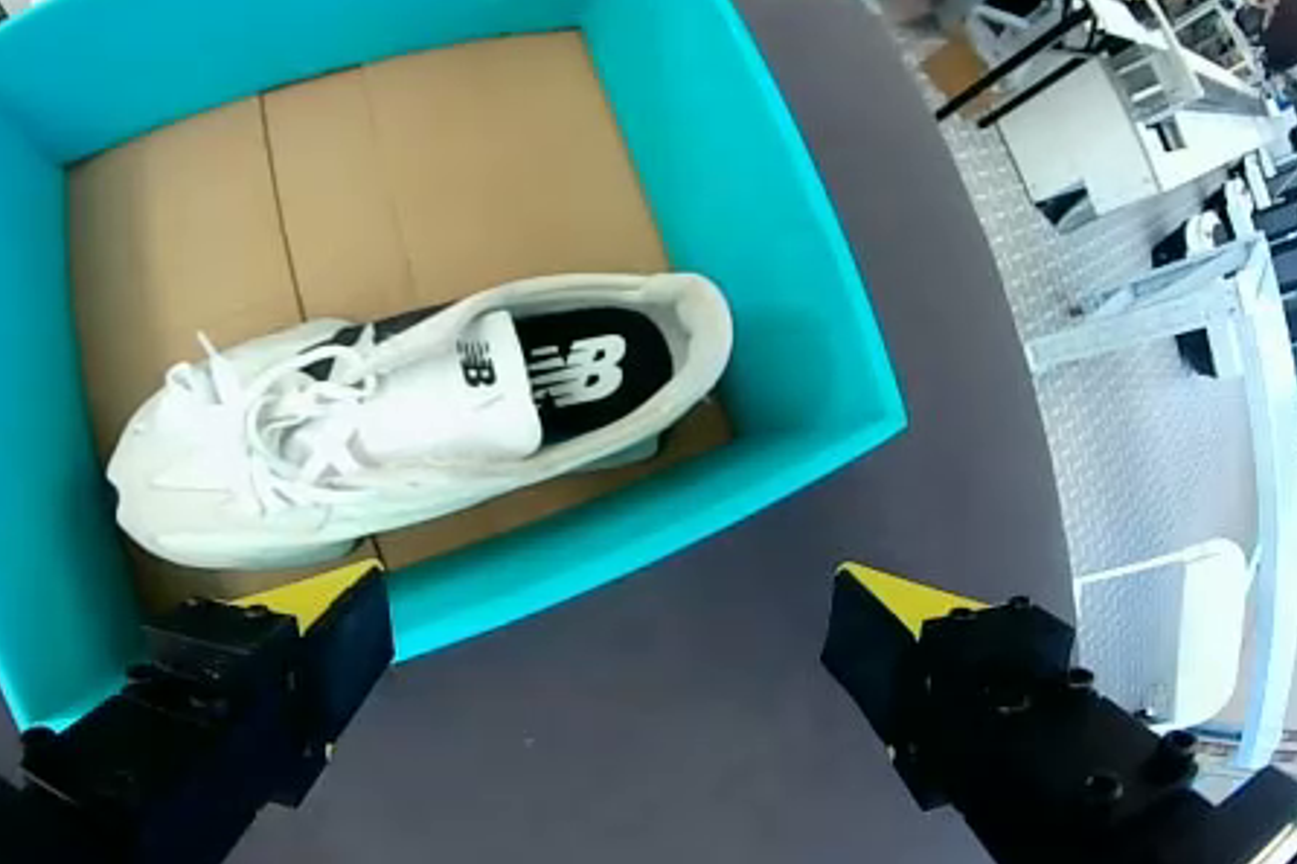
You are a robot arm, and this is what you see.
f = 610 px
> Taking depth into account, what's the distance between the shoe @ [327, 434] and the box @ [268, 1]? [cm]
~21.8 cm
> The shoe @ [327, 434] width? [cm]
It measures about 7.6 cm.
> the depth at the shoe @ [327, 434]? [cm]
It's 20.7 cm away.
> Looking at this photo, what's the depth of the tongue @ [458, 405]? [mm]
Approximately 211 mm.
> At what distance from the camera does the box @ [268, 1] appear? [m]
Depth: 0.234 m.
